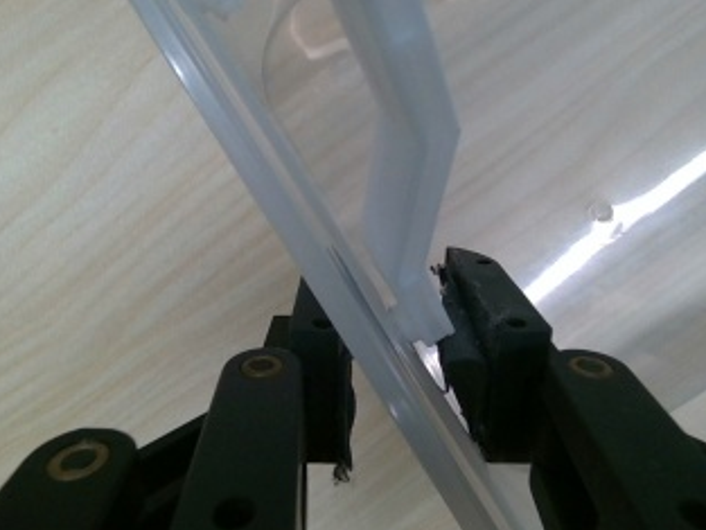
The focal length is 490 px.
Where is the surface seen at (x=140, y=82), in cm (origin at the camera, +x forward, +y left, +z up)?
(15.5, 6.7, 5.8)

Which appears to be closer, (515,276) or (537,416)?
(537,416)

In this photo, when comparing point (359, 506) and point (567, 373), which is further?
point (359, 506)

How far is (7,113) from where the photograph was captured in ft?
0.510

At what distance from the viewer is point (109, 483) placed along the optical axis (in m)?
0.055

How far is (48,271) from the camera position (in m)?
0.157

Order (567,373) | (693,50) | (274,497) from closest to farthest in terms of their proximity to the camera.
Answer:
(274,497), (567,373), (693,50)

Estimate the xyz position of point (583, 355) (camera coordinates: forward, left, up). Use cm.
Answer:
(7.7, -3.6, -1.4)

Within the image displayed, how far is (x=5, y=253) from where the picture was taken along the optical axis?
0.157 metres

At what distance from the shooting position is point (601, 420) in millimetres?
62

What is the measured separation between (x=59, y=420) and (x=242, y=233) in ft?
0.282

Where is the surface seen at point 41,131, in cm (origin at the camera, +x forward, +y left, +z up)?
(15.6, 9.9, 4.2)

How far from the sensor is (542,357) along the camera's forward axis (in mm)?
77

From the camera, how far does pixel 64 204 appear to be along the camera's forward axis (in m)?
0.156

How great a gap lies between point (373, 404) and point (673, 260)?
4.26 inches

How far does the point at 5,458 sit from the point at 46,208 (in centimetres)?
8.3

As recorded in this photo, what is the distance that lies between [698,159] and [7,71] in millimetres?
222

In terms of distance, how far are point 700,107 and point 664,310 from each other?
6.6cm

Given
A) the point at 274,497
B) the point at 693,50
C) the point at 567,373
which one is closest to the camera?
the point at 274,497

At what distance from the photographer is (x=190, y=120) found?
0.510 ft

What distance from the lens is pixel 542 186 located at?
0.156 m

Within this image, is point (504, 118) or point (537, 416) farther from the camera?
point (504, 118)

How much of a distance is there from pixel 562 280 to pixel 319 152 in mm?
88
